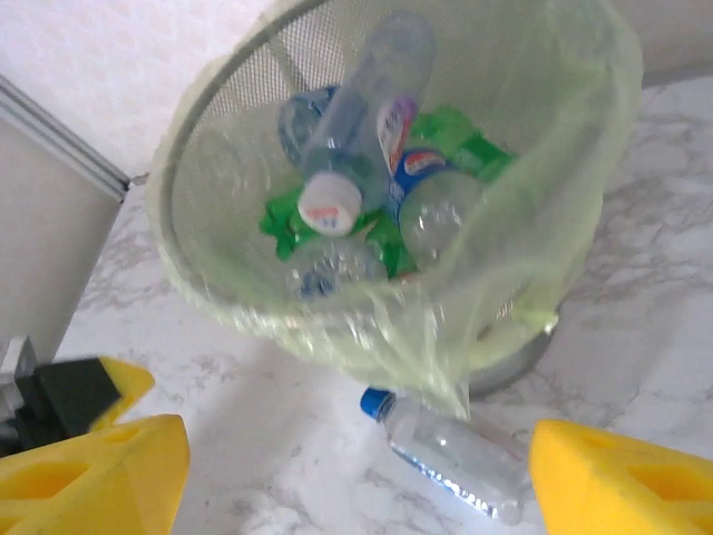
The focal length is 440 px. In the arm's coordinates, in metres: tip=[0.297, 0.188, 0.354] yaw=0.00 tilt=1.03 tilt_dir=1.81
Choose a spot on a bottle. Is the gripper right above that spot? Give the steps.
Bottle: pixel (345, 172)
Where the gripper would land: (512, 513)
Offset right in the picture: about -0.036 m
Offset up in the picture: about 0.153 m
Picture right, in the arm's axes = (cos(yaw), sin(yaw)) = (cos(0.00), sin(0.00)) = (1.000, 0.000)
Picture up, in the arm's axes = (-sin(yaw), cos(yaw)) = (0.000, 1.000)
Move = offset right * picture right + offset up * picture up = -0.036 * (1.000, 0.000) + 0.153 * (0.000, 1.000) = (-0.036, 0.153) m
Target = tip + move = (0.297, 0.188) + (-0.036, 0.153) = (0.261, 0.341) m
Distance to move = sqrt((-0.036)^2 + 0.153^2) = 0.157 m
Lined up (within 0.02 m)? 0.157 >= 0.02, so no
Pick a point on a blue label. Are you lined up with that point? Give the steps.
Blue label: pixel (419, 164)
Where the gripper would land: (512, 513)
Offset right in the picture: about -0.004 m
Offset up in the picture: about 0.186 m
Picture right, in the arm's axes = (cos(yaw), sin(yaw)) = (cos(0.00), sin(0.00)) = (1.000, 0.000)
Picture up, in the arm's axes = (-sin(yaw), cos(yaw)) = (0.000, 1.000)
Move = offset right * picture right + offset up * picture up = -0.004 * (1.000, 0.000) + 0.186 * (0.000, 1.000) = (-0.004, 0.186) m
Target = tip + move = (0.297, 0.188) + (-0.004, 0.186) = (0.293, 0.374) m
Distance to move = sqrt((-0.004)^2 + 0.186^2) = 0.186 m
Lined up (within 0.02 m)? 0.186 >= 0.02, so no
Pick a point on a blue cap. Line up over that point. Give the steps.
Blue cap: pixel (374, 400)
Where the gripper would land: (512, 513)
Offset right in the picture: about -0.106 m
Offset up in the picture: about 0.094 m
Picture right, in the arm's axes = (cos(yaw), sin(yaw)) = (cos(0.00), sin(0.00)) = (1.000, 0.000)
Picture up, in the arm's axes = (-sin(yaw), cos(yaw)) = (0.000, 1.000)
Move = offset right * picture right + offset up * picture up = -0.106 * (1.000, 0.000) + 0.094 * (0.000, 1.000) = (-0.106, 0.094) m
Target = tip + move = (0.297, 0.188) + (-0.106, 0.094) = (0.191, 0.282) m
Distance to move = sqrt((-0.106)^2 + 0.094^2) = 0.142 m
Already lined up (within 0.02 m)? 0.142 >= 0.02, so no
